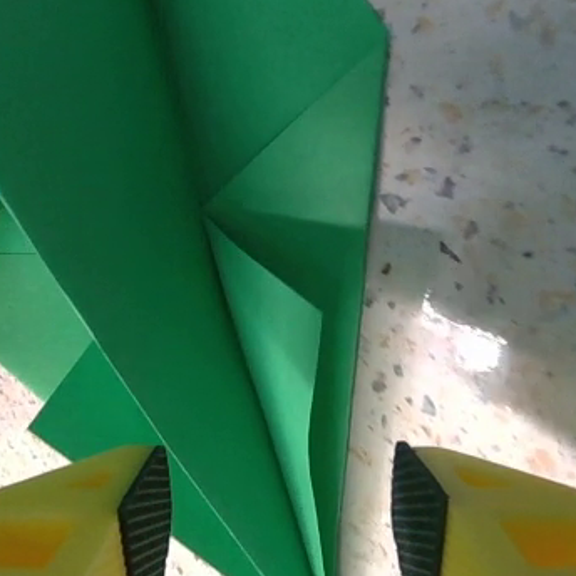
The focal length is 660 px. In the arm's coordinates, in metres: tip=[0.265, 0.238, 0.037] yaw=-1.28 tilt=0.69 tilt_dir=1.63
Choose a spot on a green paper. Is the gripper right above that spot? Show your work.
Green paper: pixel (108, 10)
Going straight down, the gripper lands at: (394, 385)
Error right in the image ≈ -0.044 m
Error up in the image ≈ 0.063 m
Image right, in the arm's axes = (cos(yaw), sin(yaw)) = (cos(-1.28), sin(-1.28)) = (0.287, -0.958)
Image up, in the arm's axes = (-sin(yaw), cos(yaw)) = (0.958, 0.287)
Move = error right · image right + error up · image up = -0.044 · (0.287, -0.958) + 0.063 · (0.958, 0.287) = (0.048, 0.060) m
Target = tip + move = (0.265, 0.238) + (0.048, 0.060) = (0.313, 0.298) m
Distance to move = √(0.048² + 0.060²) = 0.077 m
Lined up (within 0.02 m)? 0.077 ≥ 0.02, so no
